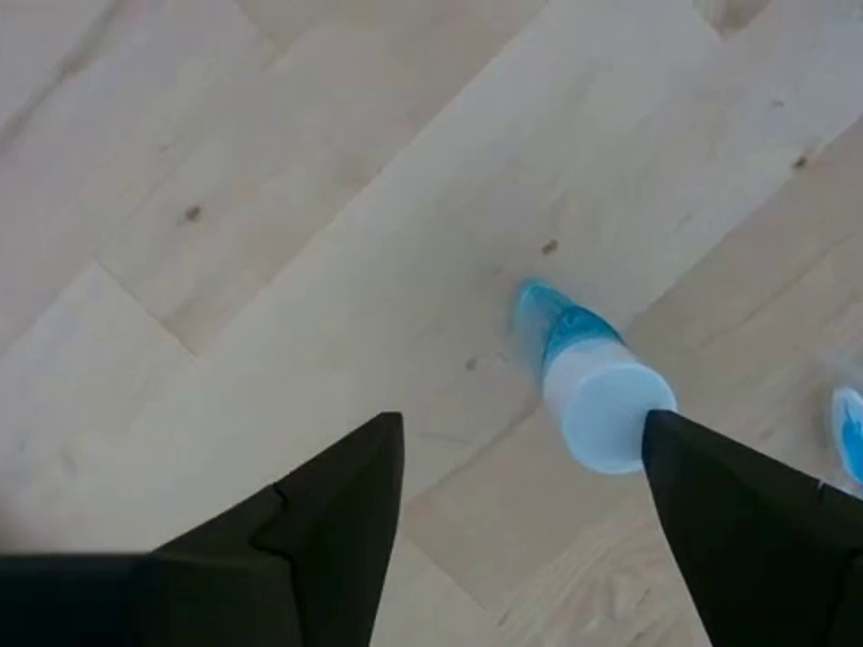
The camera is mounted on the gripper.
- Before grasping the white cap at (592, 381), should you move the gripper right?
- yes
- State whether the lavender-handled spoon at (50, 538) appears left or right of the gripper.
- not in the image
